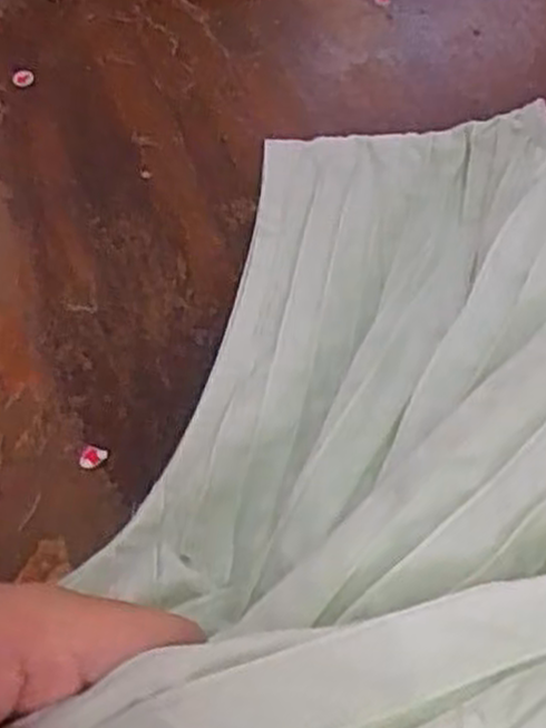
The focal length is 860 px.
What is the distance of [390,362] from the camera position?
29.4 cm

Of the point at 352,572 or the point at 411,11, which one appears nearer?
the point at 352,572

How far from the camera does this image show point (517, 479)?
0.791ft

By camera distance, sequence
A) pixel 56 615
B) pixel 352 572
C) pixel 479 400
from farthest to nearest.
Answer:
pixel 479 400 > pixel 352 572 > pixel 56 615

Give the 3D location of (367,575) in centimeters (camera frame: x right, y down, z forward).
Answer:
(2.3, 5.3, 22.8)

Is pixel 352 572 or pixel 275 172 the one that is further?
pixel 275 172

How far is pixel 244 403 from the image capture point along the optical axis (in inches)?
12.26

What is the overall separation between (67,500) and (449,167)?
20.2 centimetres

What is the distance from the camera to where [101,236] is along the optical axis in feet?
1.17

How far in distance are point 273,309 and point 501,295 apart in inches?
3.47

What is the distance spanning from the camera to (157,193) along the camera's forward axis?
1.225 ft

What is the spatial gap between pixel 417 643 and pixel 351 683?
18mm

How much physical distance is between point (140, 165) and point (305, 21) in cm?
13.5

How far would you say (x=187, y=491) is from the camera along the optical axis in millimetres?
290

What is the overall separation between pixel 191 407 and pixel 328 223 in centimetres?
9.8

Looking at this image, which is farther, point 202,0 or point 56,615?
point 202,0

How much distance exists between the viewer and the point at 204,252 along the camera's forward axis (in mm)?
356

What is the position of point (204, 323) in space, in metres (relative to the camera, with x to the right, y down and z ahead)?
(-0.027, -0.016, 0.337)

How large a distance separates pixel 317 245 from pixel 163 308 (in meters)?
0.07

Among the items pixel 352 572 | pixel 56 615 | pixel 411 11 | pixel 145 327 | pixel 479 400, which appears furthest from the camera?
pixel 411 11

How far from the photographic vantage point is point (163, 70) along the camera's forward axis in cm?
41.1

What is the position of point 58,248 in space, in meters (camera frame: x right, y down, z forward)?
(-0.092, -0.050, 0.355)

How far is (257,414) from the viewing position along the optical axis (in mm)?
310
